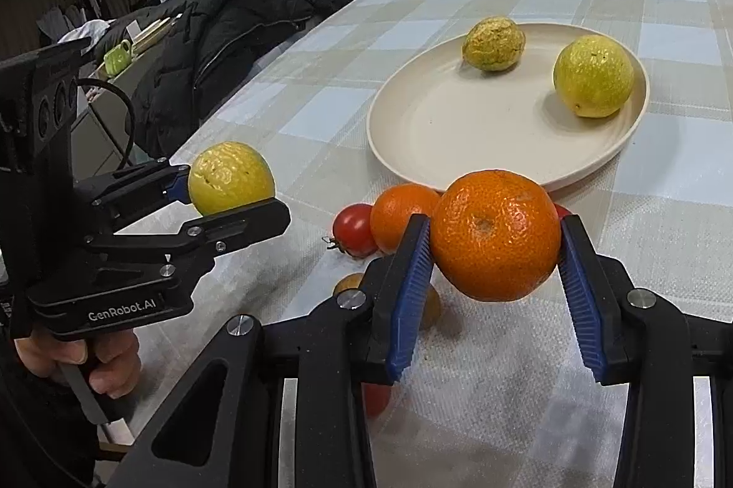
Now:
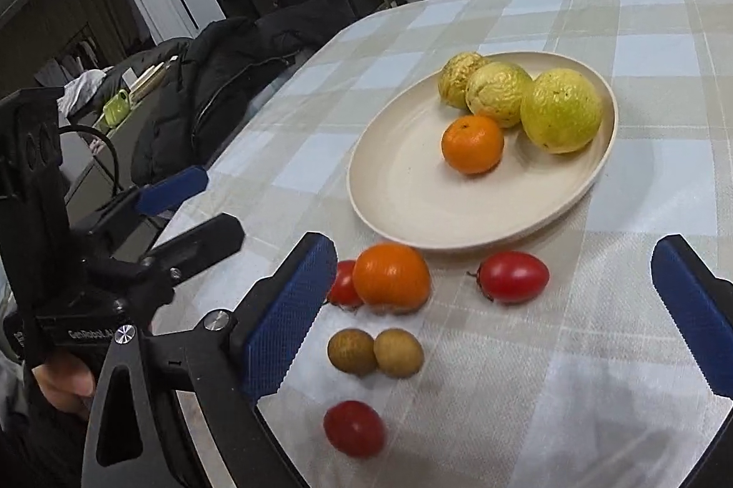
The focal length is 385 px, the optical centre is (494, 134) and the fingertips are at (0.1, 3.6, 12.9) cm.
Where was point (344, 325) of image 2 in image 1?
[353, 271]
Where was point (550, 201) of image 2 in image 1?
[579, 160]
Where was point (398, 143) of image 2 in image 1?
[419, 97]
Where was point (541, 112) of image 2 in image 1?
[577, 71]
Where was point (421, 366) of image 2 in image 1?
[436, 318]
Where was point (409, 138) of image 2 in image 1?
[430, 93]
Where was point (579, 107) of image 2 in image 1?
[614, 71]
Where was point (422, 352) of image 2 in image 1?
[439, 302]
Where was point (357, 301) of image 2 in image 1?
[370, 246]
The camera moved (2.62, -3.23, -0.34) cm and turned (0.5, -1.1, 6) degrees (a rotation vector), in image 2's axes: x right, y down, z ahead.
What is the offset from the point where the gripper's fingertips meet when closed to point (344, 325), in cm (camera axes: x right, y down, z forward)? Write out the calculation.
Match in image 1: (353, 271)
Lens distortion: too large to triangulate
Depth by eye ~ 23.3 cm
Right of the camera ~ -10.6 cm
Down from the camera ~ 13.5 cm
From the fingertips = (right, down, depth) - fingertips = (-10.6, 13.5, 23.3) - (0.1, 3.6, 12.9) = (-10.7, 9.9, 10.4) cm
Is that point where the fingertips would close? no
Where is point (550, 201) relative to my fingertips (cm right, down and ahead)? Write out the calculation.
Match in image 1: (579, 160)
Lens distortion: small
Without the rotation = (579, 160) rotated by (-0.5, 1.1, -6) degrees = (589, 154)
Disparity in y = 154 - 201 = -47 px
Pixels from centre = 154 - 134 = 20 px
Depth = (focal length * move down - pixels from centre * move ahead) / disparity = (385 * (-3.23) - 20 * (-0.34)) / (-47) = (-1243.55 - (-6.8)) / (-47) = -1236.75 / (-47) = 26.3 cm
Right of the camera ~ 3.9 cm
Down from the camera ~ 4.7 cm
From the fingertips = (right, down, depth) - fingertips = (3.9, 4.7, 26.3) - (0.1, 3.6, 12.9) = (3.8, 1.1, 13.4) cm
Is that point where the fingertips would close? no
